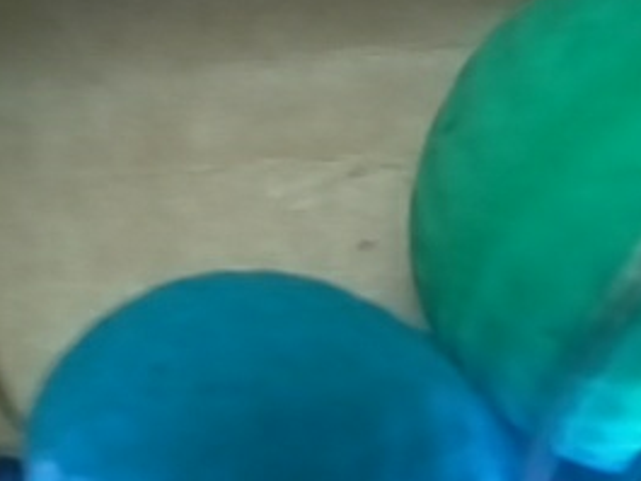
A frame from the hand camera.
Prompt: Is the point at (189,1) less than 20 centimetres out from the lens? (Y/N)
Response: Y

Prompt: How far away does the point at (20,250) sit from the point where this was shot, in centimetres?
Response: Close to 8.4 centimetres.

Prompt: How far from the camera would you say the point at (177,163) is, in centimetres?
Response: It's roughly 8.4 centimetres from the lens.

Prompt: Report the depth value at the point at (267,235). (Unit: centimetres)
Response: Estimated at 8.4 centimetres.

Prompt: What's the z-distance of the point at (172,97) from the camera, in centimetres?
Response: Looks like 8.4 centimetres.

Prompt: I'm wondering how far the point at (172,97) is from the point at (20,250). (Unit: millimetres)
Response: Around 23 millimetres, point to point.

